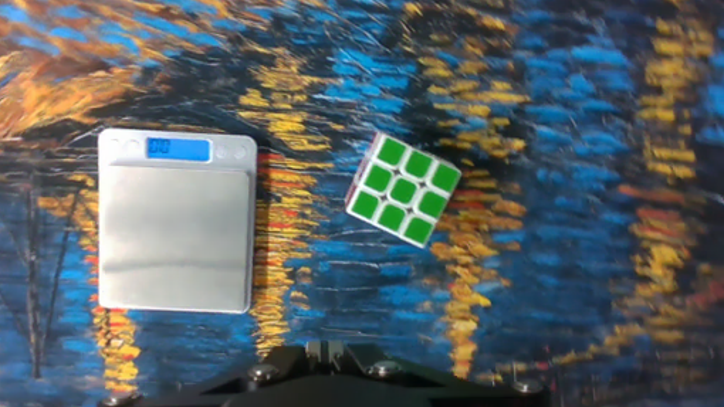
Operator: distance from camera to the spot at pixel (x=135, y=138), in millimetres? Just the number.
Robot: 429
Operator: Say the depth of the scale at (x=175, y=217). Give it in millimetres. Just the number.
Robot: 436
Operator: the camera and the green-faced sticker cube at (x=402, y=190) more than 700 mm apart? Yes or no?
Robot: no
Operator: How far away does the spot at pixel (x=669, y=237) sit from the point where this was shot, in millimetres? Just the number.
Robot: 473
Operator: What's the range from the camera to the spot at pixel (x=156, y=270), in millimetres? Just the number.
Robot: 442
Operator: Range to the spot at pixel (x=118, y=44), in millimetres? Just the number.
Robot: 426
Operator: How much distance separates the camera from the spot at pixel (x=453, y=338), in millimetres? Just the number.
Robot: 476
